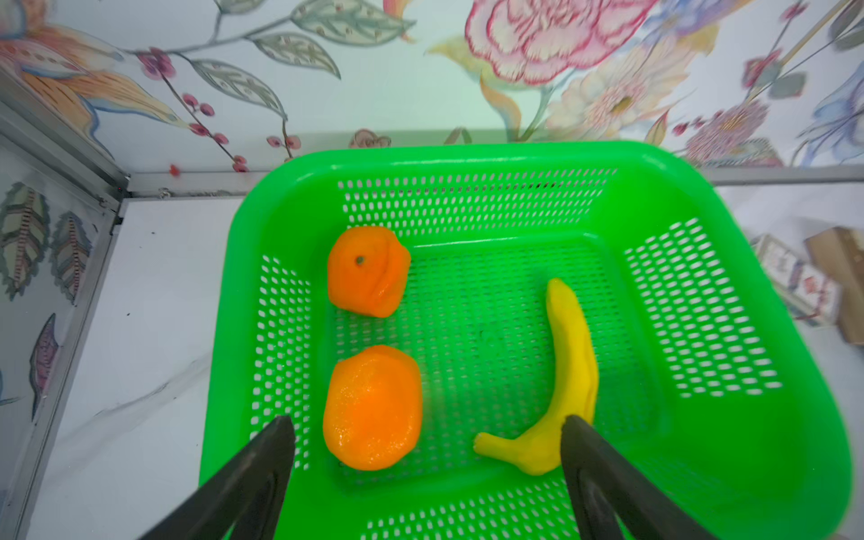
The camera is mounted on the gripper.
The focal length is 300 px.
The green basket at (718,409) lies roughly 11 in from the fingertips.
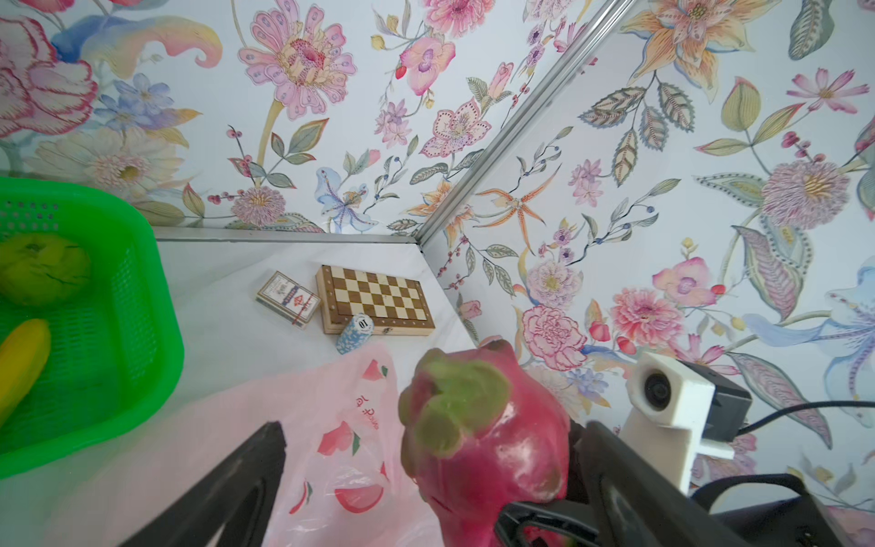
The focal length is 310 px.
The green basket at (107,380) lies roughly 17 in from the fingertips.
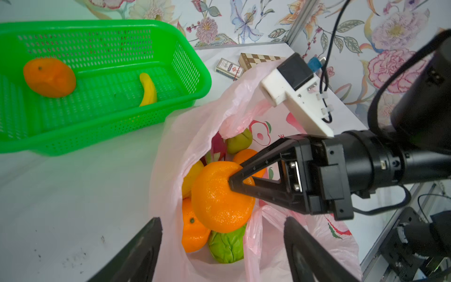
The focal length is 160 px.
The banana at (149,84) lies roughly 15 in from the fingertips.
